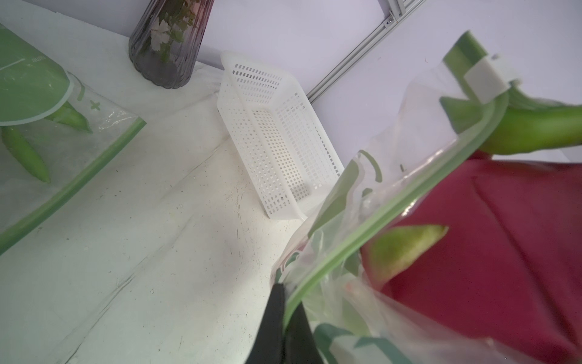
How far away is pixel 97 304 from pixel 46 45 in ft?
1.08

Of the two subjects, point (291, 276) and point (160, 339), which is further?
point (160, 339)

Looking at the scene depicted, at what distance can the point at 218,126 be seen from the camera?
0.44m

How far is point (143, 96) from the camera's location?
1.137 feet

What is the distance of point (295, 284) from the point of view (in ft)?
0.27

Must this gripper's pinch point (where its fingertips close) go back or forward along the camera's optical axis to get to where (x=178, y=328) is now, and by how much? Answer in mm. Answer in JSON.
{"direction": "forward", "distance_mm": 158}

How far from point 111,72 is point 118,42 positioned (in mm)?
72

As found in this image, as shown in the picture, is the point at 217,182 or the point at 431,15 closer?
the point at 217,182

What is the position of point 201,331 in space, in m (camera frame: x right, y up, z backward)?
(-0.112, -0.187, -0.268)

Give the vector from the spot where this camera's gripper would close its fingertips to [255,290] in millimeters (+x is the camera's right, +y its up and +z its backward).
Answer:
(-53, -124, -249)

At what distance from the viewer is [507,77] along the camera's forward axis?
0.07 metres

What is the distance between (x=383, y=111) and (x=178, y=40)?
24.95 inches

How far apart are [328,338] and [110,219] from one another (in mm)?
287

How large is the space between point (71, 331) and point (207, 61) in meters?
0.52

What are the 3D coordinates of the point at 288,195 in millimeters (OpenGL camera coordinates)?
(2, -25, -347)

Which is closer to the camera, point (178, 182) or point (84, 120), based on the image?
point (84, 120)

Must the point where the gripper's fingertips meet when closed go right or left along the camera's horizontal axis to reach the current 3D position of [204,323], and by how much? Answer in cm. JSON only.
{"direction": "left", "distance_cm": 11.0}

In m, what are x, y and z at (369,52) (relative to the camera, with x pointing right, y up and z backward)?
(0.291, 0.417, -0.716)

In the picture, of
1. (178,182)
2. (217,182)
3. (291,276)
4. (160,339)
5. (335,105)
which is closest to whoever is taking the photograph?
(291,276)

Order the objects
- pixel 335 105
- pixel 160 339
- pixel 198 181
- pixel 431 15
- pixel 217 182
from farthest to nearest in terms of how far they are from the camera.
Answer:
pixel 335 105 > pixel 431 15 > pixel 217 182 > pixel 198 181 > pixel 160 339

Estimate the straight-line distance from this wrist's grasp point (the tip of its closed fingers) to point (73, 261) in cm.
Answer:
25.8

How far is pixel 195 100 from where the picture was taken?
0.43 m

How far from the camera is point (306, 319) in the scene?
0.07 metres

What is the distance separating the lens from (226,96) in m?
0.41

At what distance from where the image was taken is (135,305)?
23.5 cm

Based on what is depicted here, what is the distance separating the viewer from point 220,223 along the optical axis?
351mm

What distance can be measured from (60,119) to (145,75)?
16.8 cm
